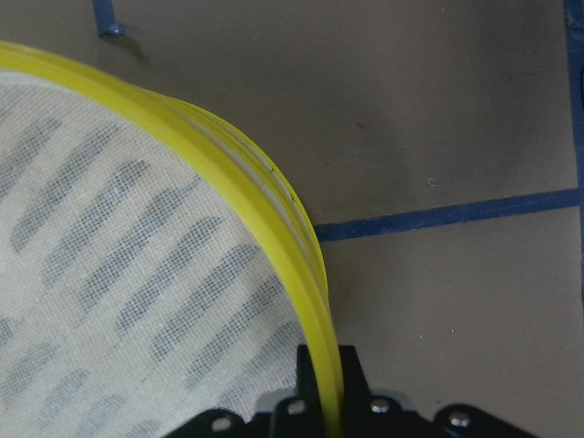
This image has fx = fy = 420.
Q: So how far away from us is the spot at pixel column 541, row 138 in this picture, in m? Reply in plain English.
A: Relative to the camera, the spot at pixel column 541, row 138 sits at a depth of 0.225 m.
Q: So how far away from us is the spot at pixel column 90, row 106 in this picture, in m? Reply in plain English.
A: Relative to the camera, the spot at pixel column 90, row 106 sits at a depth of 0.152 m.
Q: So how far away from us is the spot at pixel column 261, row 225 in this picture, in m? Reply in plain English.
A: Relative to the camera, the spot at pixel column 261, row 225 sits at a depth of 0.118 m.
Q: So how far away from us is the spot at pixel column 386, row 190 in this picture, in m? Reply in plain English.
A: Relative to the camera, the spot at pixel column 386, row 190 sits at a depth of 0.229 m.
Q: So how far away from us is the spot at pixel column 227, row 38 in this picture, in m? Reply in plain English.
A: Relative to the camera, the spot at pixel column 227, row 38 sits at a depth of 0.219 m.
Q: So how far away from us is the spot at pixel column 88, row 91 in this picture, in m? Reply in plain English.
A: Relative to the camera, the spot at pixel column 88, row 91 sits at a depth of 0.116 m.
Q: So how far away from us is the spot at pixel column 411, row 285 in this picture, in m? Reply in plain English.
A: The camera sees the spot at pixel column 411, row 285 at a depth of 0.236 m.
